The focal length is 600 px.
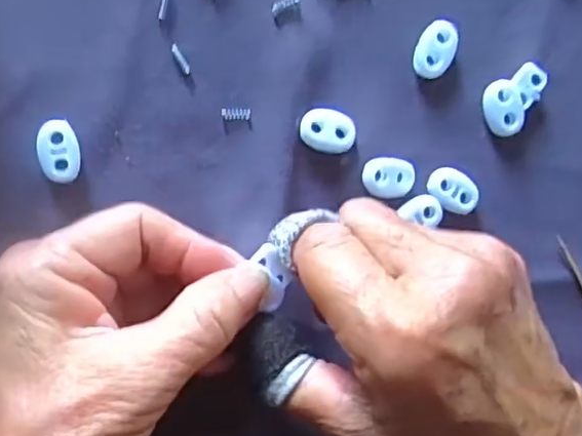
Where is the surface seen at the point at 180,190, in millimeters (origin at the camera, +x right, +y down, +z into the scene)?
(-44, -11, 237)

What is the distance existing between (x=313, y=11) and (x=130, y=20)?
7.3 cm

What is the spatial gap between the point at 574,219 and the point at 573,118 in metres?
0.04

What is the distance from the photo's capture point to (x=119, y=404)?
163mm

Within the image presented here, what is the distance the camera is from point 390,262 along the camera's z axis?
0.19 m

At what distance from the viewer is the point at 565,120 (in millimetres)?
273

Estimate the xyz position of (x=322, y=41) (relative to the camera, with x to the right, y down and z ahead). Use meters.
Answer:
(0.013, -0.071, 0.246)

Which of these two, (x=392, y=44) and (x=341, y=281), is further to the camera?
(x=392, y=44)

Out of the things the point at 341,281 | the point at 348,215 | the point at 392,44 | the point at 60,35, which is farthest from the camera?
the point at 392,44

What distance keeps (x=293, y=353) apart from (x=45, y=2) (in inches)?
6.29

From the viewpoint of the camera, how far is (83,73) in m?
0.23

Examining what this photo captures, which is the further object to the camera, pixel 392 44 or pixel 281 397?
pixel 392 44

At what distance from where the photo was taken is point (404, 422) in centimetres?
17.6

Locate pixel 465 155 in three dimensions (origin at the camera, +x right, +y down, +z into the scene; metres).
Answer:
(0.073, -0.026, 0.262)

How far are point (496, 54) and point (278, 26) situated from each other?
0.308ft

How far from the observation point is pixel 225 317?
7.14 inches

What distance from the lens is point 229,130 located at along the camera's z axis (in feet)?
0.79

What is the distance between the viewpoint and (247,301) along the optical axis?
0.631ft

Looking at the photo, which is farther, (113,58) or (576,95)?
(576,95)

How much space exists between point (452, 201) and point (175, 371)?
0.470 feet

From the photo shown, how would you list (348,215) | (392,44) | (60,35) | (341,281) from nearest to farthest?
1. (341,281)
2. (348,215)
3. (60,35)
4. (392,44)

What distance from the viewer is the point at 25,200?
0.742ft

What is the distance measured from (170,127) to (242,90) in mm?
32
